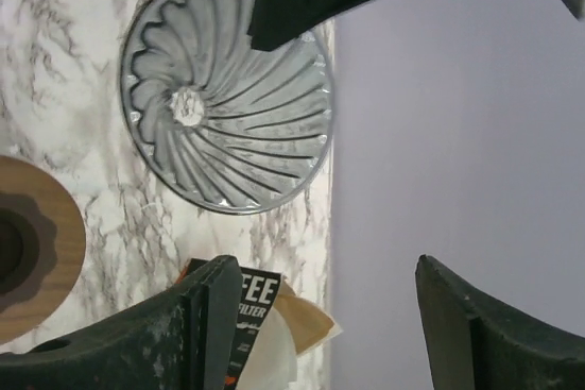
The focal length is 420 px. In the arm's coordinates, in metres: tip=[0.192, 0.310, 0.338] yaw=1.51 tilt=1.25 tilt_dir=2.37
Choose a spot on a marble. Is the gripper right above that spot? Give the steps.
Marble: at (69, 4)
Where the gripper would land: (50, 240)
Error right in the picture ≈ 0.096 m
Error up in the picture ≈ 0.193 m
Picture right, in the arm's axes = (cos(yaw), sin(yaw)) = (cos(1.51), sin(1.51)) = (0.061, 0.998)
Picture up, in the arm's axes = (-sin(yaw), cos(yaw)) = (-0.998, 0.061)
Move = error right × picture right + error up × picture up = 0.096 × (0.061, 0.998) + 0.193 × (-0.998, 0.061) = (-0.187, 0.108) m
Target = tip + move = (0.192, 0.310) + (-0.187, 0.108) = (0.005, 0.418) m
Distance to move = √((-0.187)² + 0.108²) = 0.216 m
Lined up (within 0.02 m)? 0.216 ≥ 0.02, so no
